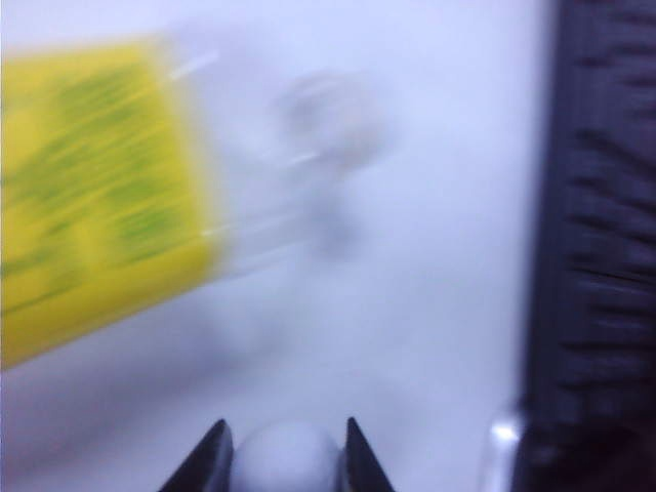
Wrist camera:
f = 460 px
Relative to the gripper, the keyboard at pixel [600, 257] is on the right.
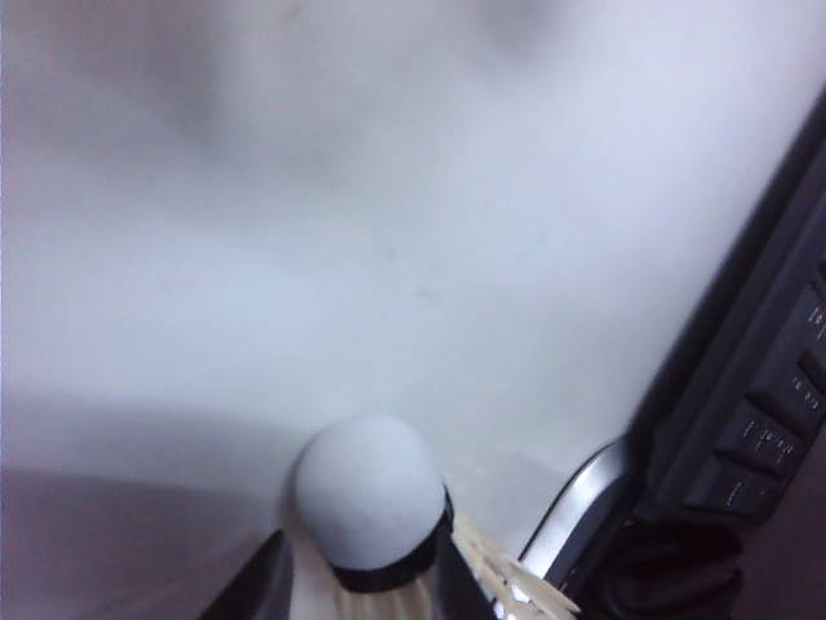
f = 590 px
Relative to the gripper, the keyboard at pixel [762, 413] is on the right.
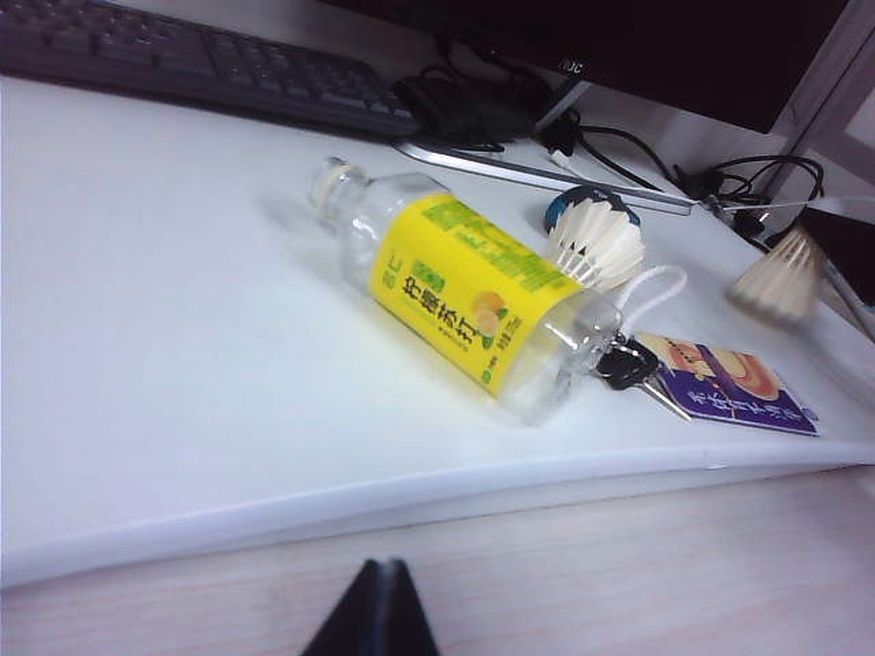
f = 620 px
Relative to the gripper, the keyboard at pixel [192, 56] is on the left.
